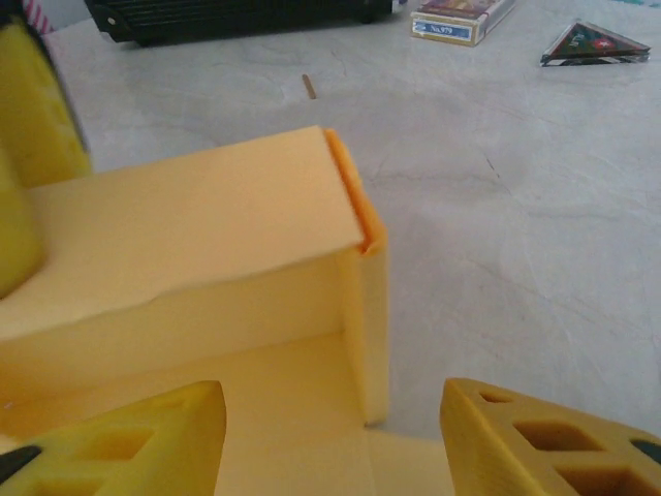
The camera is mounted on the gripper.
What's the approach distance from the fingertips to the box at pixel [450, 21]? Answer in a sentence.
Along where the gripper points, the separation between its tips and the box at pixel [450, 21] is 307 mm.

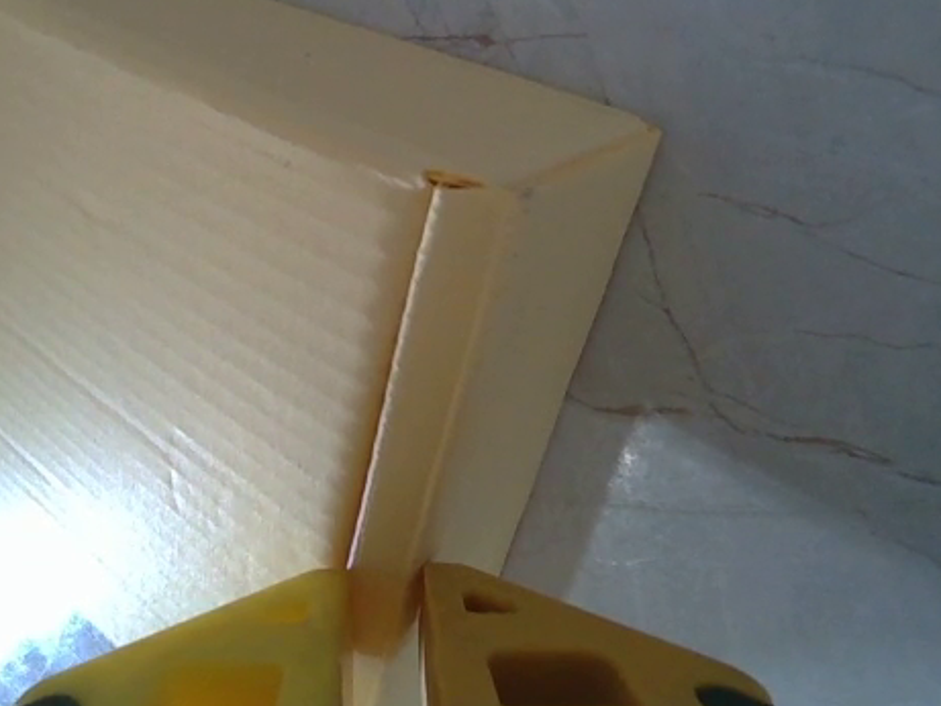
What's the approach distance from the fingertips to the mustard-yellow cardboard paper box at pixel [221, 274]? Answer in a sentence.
Along where the gripper points, the separation between its tips and the mustard-yellow cardboard paper box at pixel [221, 274] is 14 mm.

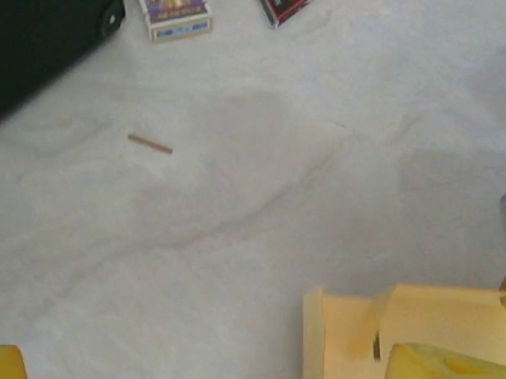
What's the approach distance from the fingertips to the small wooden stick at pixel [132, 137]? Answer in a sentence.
Along where the gripper points, the separation between its tips and the small wooden stick at pixel [132, 137] is 297 mm.

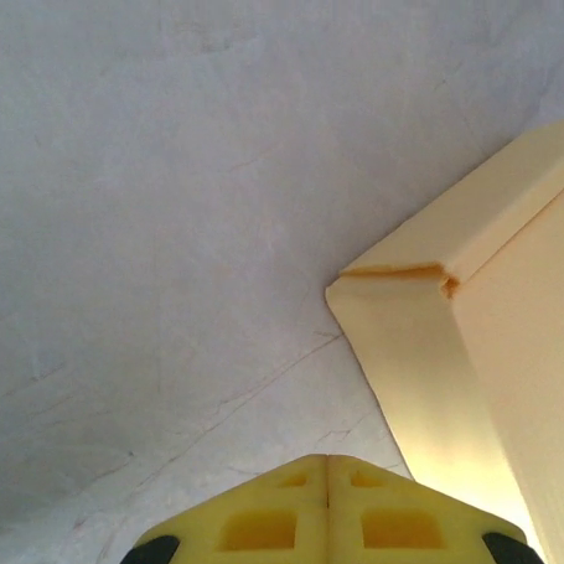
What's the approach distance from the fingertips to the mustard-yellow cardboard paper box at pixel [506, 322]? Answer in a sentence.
Along where the gripper points, the separation between its tips and the mustard-yellow cardboard paper box at pixel [506, 322] is 35 mm.

